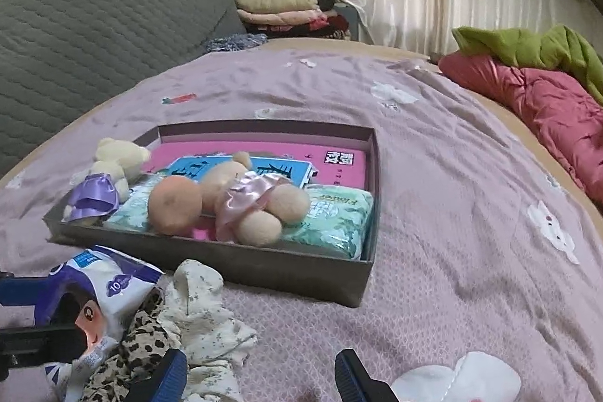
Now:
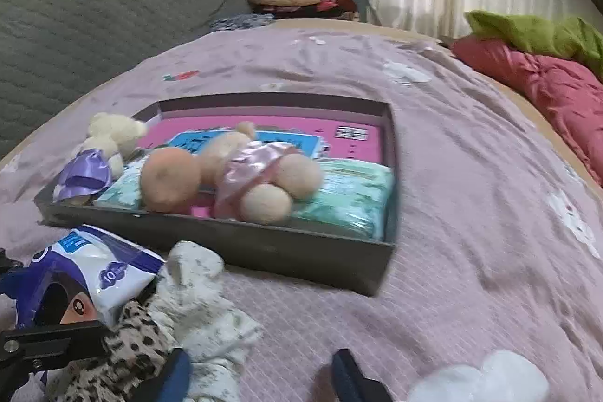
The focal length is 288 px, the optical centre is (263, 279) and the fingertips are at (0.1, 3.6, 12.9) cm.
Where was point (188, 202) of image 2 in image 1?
[191, 226]
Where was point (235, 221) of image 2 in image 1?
[234, 243]
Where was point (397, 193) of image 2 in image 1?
[377, 216]
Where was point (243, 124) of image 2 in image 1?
[240, 154]
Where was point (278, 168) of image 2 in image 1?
[271, 197]
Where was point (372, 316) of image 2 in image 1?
[354, 324]
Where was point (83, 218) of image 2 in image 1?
[93, 238]
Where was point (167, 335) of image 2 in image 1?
[174, 340]
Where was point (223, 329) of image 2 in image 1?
[224, 334]
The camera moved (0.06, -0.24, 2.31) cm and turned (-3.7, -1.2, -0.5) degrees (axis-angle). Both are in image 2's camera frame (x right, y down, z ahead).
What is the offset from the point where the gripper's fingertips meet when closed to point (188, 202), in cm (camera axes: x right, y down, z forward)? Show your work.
Same point in image 1: (191, 226)
Lens distortion: small
With the camera's turn undone = (191, 226) rotated by (3.7, 1.2, 0.5) degrees = (197, 206)
Disparity in x = 197 - 188 = 9 px, too small to triangulate
Estimated depth: about 15.8 cm
Right of the camera: about -4.3 cm
Down from the camera: about -4.4 cm
From the fingertips = (right, down, depth) - fingertips = (-4.3, -4.4, 15.8) - (0.1, 3.6, 12.9) = (-4.4, -8.0, 2.9) cm
Would closing now pinch that exact spot? no
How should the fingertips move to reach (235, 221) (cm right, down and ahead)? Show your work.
Same point in image 1: (234, 243)
Lens distortion: small
With the camera's turn undone = (234, 243) rotated by (3.7, 1.2, 0.5) degrees = (240, 224)
Disparity in x = 240 - 235 = 5 px, too small to triangulate
Estimated depth: about 14.6 cm
Right of the camera = (x - centre x) * depth / focal length = (235 - 263) * 14.6 / 288 = -1.4 cm
Down from the camera = (y - centre y) * depth / focal length = (221 - 279) * 14.6 / 288 = -2.9 cm
From the fingertips = (right, down, depth) - fingertips = (-1.4, -2.9, 14.6) - (0.1, 3.6, 12.9) = (-1.5, -6.5, 1.7) cm
Would closing now pinch that exact spot? no
